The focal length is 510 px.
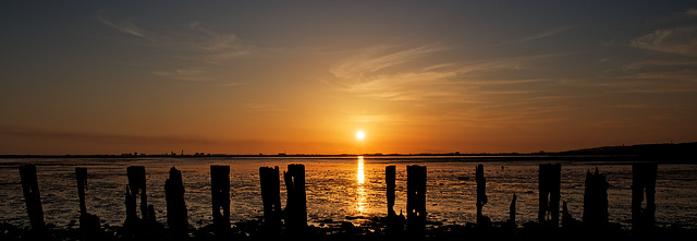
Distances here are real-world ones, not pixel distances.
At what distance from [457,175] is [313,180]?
17726 mm

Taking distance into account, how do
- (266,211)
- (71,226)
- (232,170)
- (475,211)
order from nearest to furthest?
1. (266,211)
2. (71,226)
3. (475,211)
4. (232,170)

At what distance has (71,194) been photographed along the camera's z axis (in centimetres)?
3312

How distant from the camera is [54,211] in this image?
2525 centimetres

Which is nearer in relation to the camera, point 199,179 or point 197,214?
point 197,214

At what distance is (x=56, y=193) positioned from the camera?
33875 mm

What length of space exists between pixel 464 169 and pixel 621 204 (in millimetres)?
47627

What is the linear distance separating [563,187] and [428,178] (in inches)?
627

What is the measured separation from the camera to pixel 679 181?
131 feet

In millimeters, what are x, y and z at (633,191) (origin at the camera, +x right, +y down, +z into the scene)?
(8000, 1988, 14414)

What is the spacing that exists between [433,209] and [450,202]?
3.45 m

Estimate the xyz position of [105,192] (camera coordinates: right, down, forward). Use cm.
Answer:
(-1668, 492, 3516)

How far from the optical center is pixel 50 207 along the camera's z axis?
26.5 meters

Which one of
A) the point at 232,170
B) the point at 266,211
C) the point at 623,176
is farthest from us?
the point at 232,170

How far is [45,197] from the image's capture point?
3120 cm

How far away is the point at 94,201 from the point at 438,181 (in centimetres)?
2760

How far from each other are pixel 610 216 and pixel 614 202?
5496mm

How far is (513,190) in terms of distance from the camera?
3503cm

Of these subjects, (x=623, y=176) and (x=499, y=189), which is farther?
(x=623, y=176)

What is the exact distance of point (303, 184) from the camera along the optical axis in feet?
49.5

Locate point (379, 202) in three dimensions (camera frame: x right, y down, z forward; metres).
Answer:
(1.73, 4.56, 28.64)

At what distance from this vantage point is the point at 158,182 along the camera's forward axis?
44.9 m
